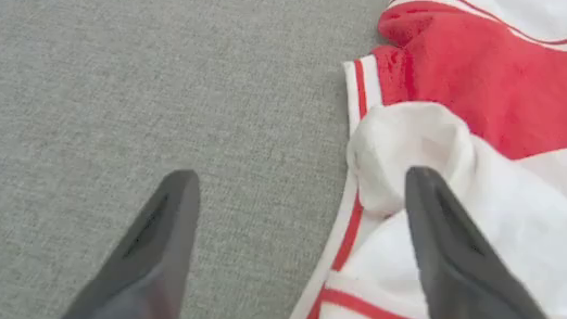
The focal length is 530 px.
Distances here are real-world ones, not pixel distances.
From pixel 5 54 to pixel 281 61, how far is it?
130 millimetres

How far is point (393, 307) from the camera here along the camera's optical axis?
16.0 centimetres

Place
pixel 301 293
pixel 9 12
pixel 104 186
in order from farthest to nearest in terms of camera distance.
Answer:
pixel 9 12 > pixel 104 186 > pixel 301 293

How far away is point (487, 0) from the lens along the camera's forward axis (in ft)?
1.008

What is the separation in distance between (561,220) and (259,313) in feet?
0.333

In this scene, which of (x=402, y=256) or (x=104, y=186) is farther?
(x=104, y=186)

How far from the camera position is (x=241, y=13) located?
29.0 centimetres

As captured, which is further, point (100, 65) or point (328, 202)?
point (100, 65)

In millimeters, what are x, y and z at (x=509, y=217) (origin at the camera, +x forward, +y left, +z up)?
(171, -72, -18)

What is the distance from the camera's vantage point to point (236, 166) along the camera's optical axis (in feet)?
0.677

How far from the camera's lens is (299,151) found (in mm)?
215

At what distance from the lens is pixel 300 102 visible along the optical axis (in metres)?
0.238

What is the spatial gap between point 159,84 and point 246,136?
0.168ft

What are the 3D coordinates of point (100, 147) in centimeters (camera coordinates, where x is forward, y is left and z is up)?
(20.8, 7.2, 0.5)

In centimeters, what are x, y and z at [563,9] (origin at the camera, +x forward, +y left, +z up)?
(30.7, -16.2, 8.8)

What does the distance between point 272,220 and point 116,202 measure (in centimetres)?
5.6

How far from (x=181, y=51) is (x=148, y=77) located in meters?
0.025

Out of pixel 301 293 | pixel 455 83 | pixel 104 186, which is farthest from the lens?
pixel 455 83

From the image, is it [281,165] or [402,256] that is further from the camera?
[281,165]

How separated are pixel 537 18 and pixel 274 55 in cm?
15.9

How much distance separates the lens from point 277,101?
237 millimetres

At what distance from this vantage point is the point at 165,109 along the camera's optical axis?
0.746 feet

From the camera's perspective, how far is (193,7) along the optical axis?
11.48 inches
